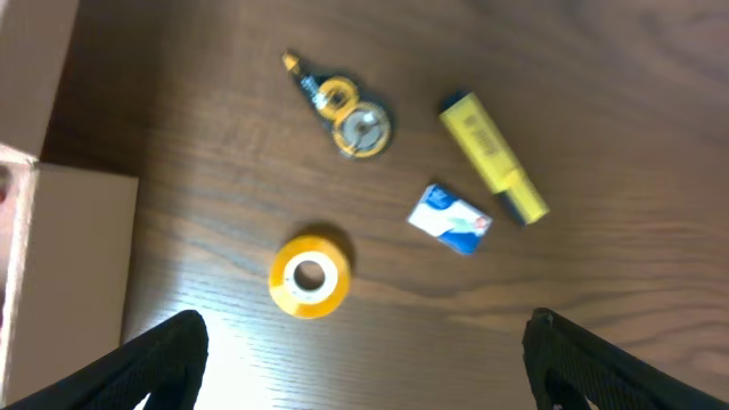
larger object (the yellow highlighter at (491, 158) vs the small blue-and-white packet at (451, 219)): yellow highlighter
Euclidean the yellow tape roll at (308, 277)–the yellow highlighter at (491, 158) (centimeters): 16.2
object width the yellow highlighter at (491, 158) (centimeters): 2.9
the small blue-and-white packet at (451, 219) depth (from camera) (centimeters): 26.9
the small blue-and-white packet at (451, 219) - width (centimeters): 3.4
